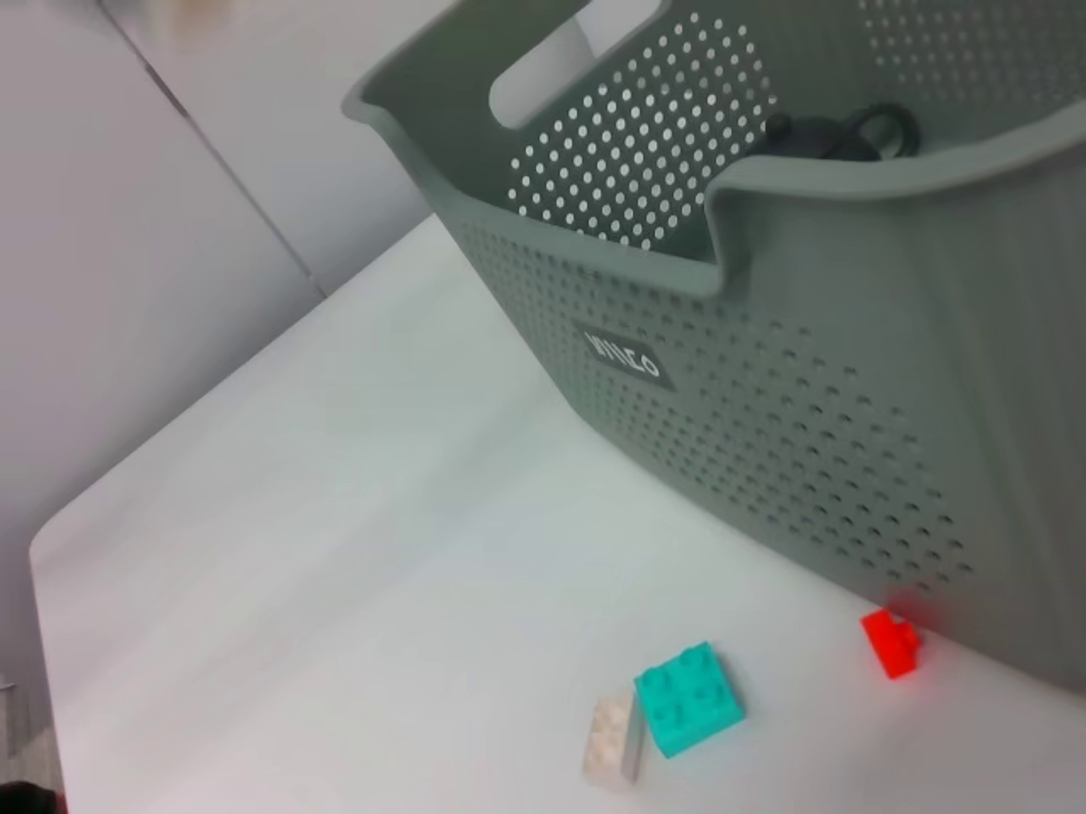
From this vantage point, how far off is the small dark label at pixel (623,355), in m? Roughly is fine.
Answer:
0.36 m
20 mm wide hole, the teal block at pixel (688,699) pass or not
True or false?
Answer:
false
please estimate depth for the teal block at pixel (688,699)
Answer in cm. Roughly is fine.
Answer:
36 cm
